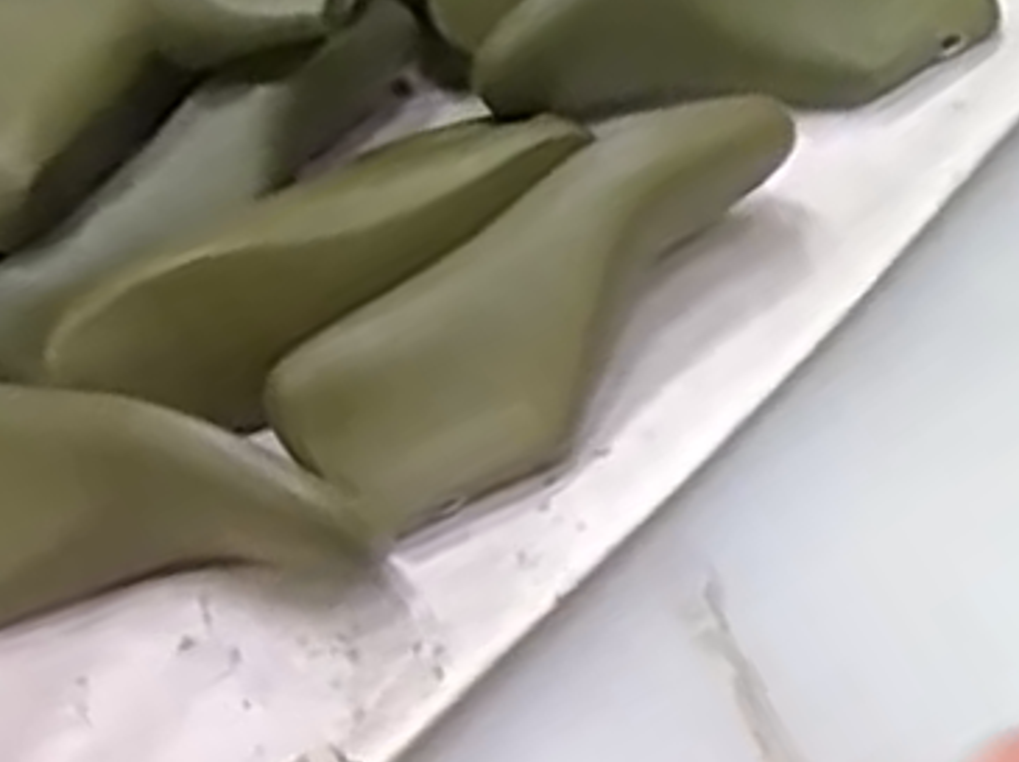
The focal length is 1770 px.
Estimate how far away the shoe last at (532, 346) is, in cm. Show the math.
Edge pixels: (316, 479), (794, 127)
Actual size ≈ 22.8 cm
Apparent size = √((794 - 316)² + (479 - 127)²) = 594 px
Distance from the camera = focal length × actual size / apparent size = 1770 × 22.8 / 594 = 67.9 cm
